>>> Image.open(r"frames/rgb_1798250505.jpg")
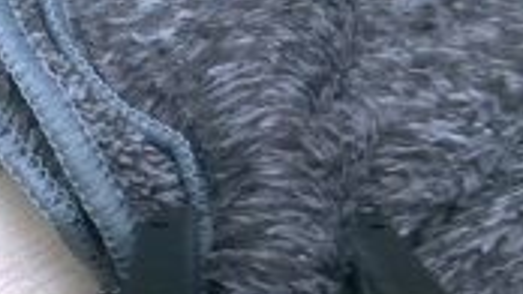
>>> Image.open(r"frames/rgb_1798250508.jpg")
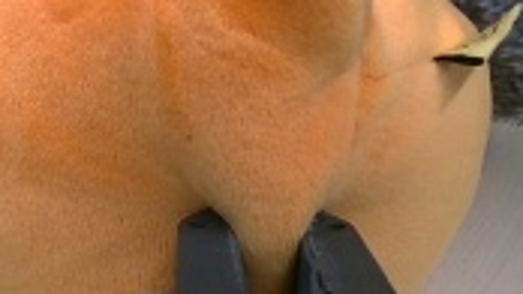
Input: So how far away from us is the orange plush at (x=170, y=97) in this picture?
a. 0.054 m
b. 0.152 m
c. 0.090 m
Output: c.
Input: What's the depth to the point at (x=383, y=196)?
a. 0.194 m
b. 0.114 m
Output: b.
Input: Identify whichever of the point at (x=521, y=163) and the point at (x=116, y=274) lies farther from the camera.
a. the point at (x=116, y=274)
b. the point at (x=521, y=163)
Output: b.
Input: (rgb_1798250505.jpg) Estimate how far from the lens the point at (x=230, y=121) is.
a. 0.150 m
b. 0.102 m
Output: b.
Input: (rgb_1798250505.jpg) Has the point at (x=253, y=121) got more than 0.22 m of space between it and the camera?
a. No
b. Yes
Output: a.
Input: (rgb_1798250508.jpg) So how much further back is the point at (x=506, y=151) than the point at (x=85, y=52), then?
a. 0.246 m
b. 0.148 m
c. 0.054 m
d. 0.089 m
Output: b.
